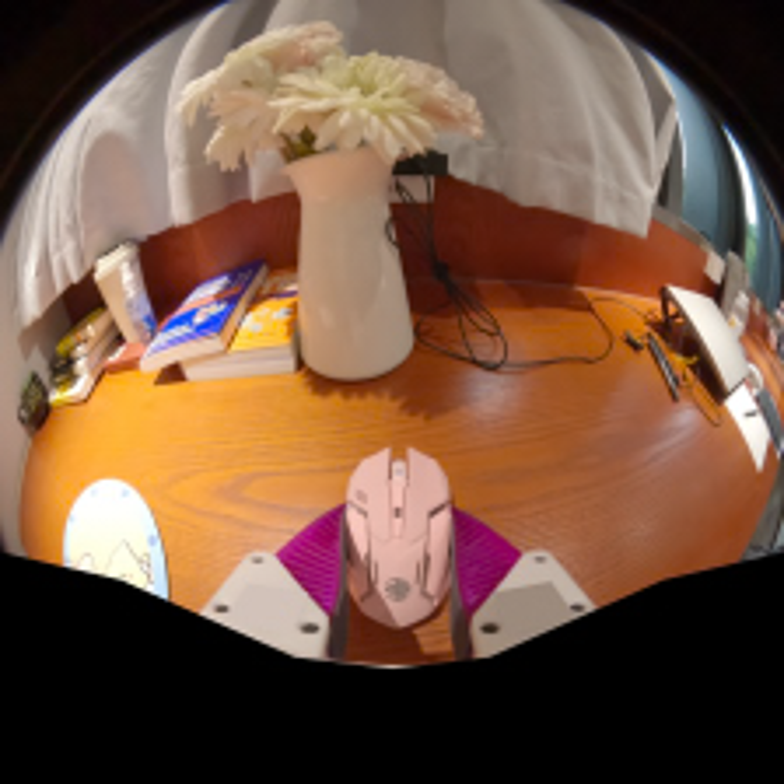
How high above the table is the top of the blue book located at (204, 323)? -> Roughly 6.2 cm
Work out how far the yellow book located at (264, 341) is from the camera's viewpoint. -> Roughly 30.7 cm
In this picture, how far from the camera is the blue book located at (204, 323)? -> Roughly 30.5 cm
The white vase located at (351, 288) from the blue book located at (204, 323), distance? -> Roughly 19.2 cm
